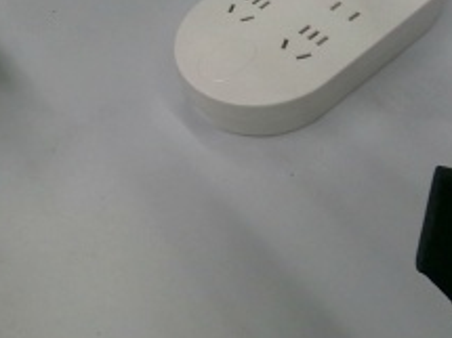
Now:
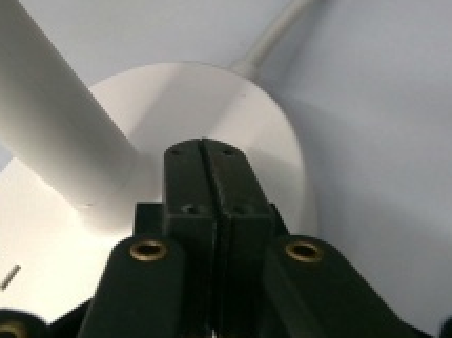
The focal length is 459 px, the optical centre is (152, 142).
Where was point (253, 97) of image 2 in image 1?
out of view
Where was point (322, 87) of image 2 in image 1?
out of view
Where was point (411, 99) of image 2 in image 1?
out of view
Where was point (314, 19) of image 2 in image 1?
out of view
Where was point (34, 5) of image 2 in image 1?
out of view
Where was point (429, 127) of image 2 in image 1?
out of view
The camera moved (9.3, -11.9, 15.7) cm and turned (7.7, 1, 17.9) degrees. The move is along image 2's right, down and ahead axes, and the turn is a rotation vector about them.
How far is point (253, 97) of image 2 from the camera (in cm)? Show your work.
Same point in image 1: out of view, so can't triangulate
Depth by eye ≈ 13.2 cm
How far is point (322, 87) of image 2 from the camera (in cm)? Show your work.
Same point in image 1: out of view, so can't triangulate
Depth by eye ≈ 16.0 cm
